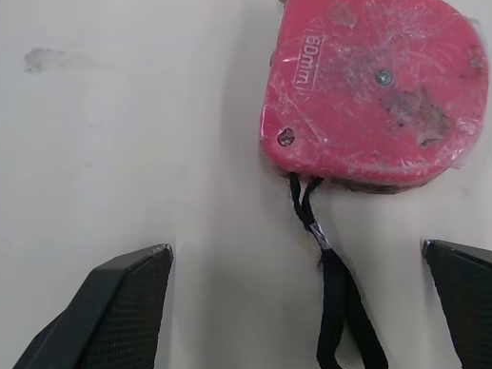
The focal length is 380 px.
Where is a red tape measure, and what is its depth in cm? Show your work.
Position in the image: (374, 87)
Edges: (270, 71), (486, 99)
Size in the image = √((486 - 270)² + (99 - 71)²) = 218 px
Physical size ≈ 6.0 cm
Depth = focal length · physical size / size in the image = 380 · 6.0 / 218 = 10.5 cm
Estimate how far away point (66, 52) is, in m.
0.126
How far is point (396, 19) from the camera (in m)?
0.104
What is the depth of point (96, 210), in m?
0.111
